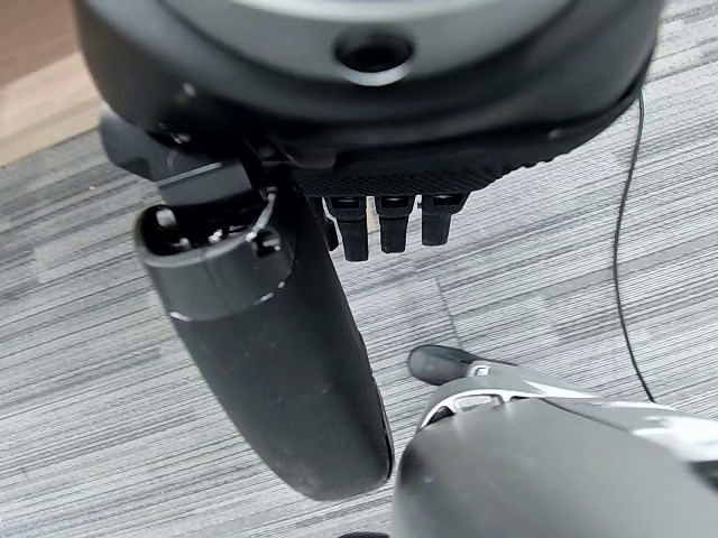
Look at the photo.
**Question:** Distance of the surface at (286, 430) from the lens? Answer in meters. Return JSON.
**Answer:** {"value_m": 0.079}

**Question:** Going by depth from the camera, is the surface at (616, 191) the nearer one relative to the surface at (522, 22)? Return JSON.
**Answer:** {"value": false}

**Question:** Is the camera more than 1 meter away from the surface at (135, 519)? Return JSON.
**Answer:** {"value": false}

**Question:** Distance from the surface at (522, 22) to the surface at (286, 430)? Answer in meters. Return JSON.
**Answer:** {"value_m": 0.084}

